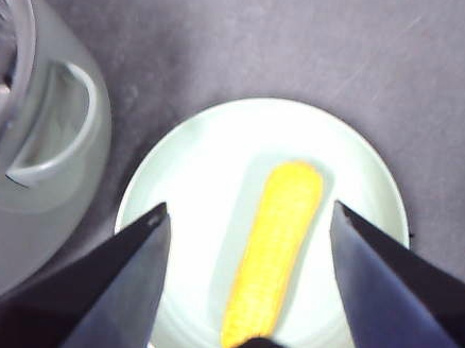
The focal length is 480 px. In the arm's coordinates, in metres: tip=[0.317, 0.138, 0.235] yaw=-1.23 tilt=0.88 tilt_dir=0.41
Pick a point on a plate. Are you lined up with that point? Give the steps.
Plate: pixel (371, 176)
Going straight down, the gripper lands at: (271, 308)
Gap right in the image ~ 0.072 m
Gap up in the image ~ 0.089 m
Image right, in the arm's axes = (cos(yaw), sin(yaw)) = (cos(-1.23), sin(-1.23)) = (0.334, -0.942)
Image up, in the arm's axes = (-sin(yaw), cos(yaw)) = (0.942, 0.334)
Move = gap right * image right + gap up * image up = 0.072 * (0.334, -0.942) + 0.089 * (0.942, 0.334) = (0.108, -0.038) m
Target = tip + move = (0.317, 0.138) + (0.108, -0.038) = (0.425, 0.100) m
Distance to move = sqrt(0.108**2 + (-0.038)**2) = 0.114 m
Lined up (within 0.02 m)? 0.114 >= 0.02, so no
